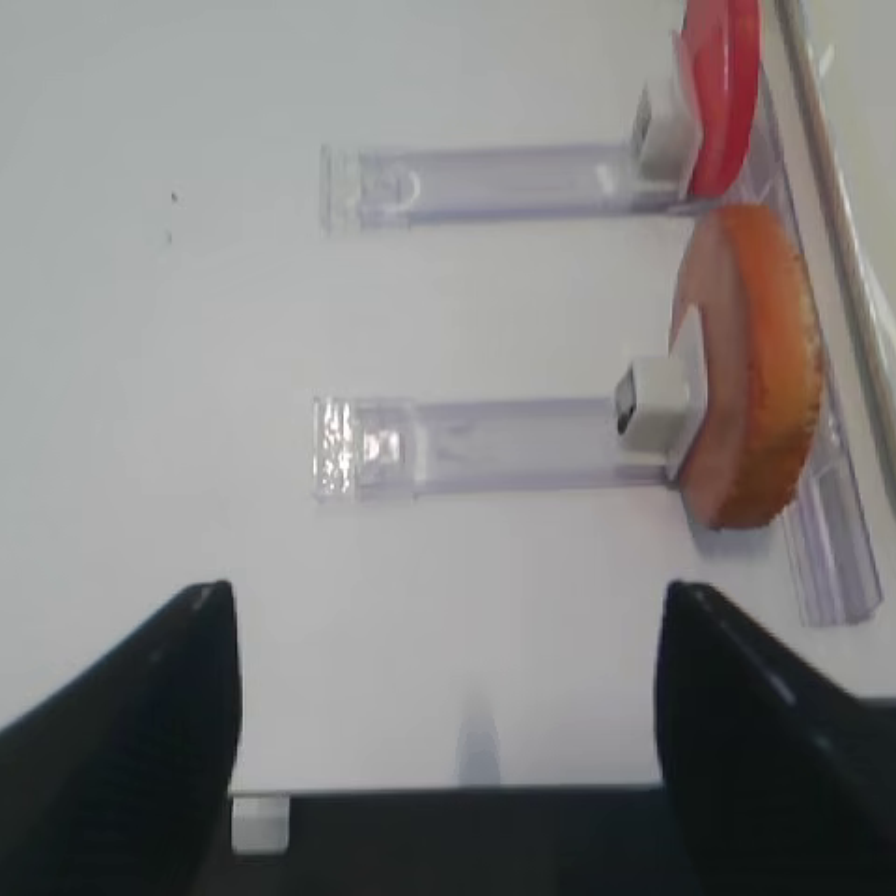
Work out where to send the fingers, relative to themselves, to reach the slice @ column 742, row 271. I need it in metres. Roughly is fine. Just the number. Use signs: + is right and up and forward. (+0.08, +0.01, +0.14)
